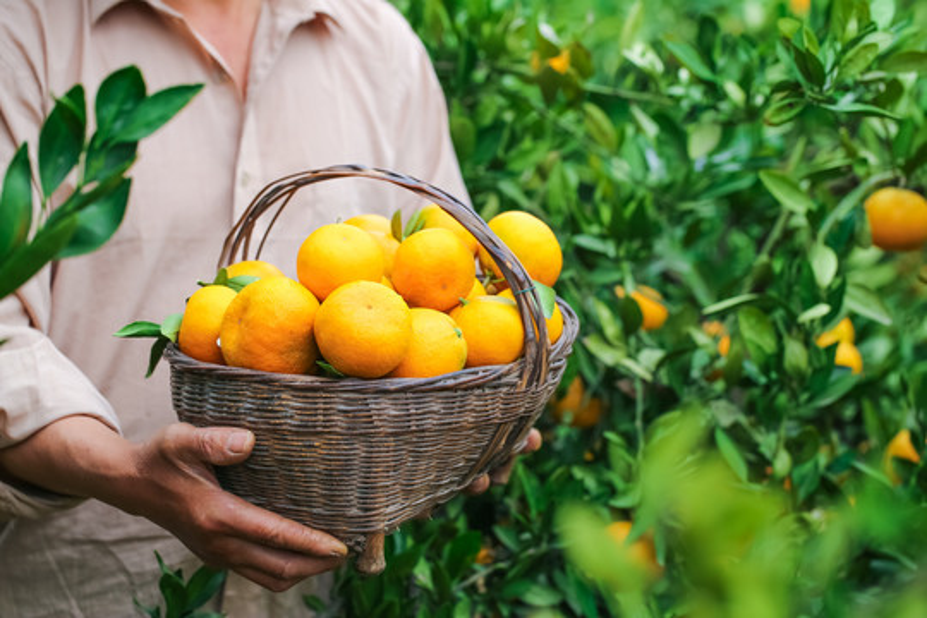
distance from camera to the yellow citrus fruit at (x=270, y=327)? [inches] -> ~37 in
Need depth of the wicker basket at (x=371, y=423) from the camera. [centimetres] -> ~94 cm
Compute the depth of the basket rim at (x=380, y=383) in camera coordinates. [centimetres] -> ~93 cm
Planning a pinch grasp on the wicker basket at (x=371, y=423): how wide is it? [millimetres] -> ~292 mm
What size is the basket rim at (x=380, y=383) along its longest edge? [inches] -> ~11 in
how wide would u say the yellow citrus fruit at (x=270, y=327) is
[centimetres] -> ~7 cm
